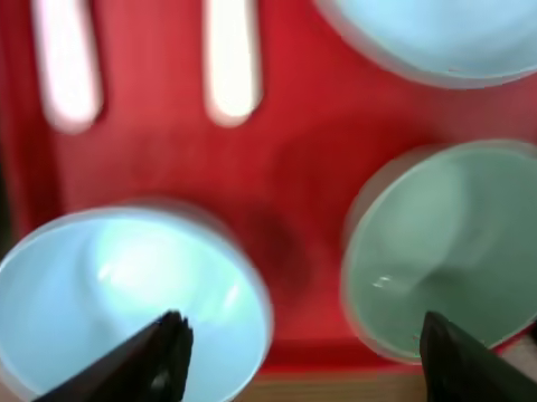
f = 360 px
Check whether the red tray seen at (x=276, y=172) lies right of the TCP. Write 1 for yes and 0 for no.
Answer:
0
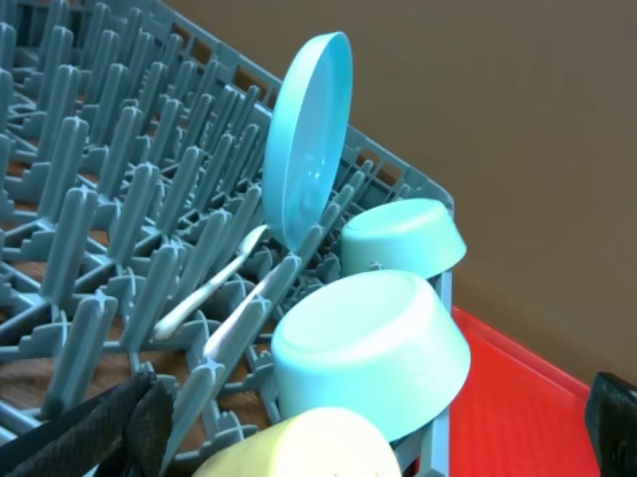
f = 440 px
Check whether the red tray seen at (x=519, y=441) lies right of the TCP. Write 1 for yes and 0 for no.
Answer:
1
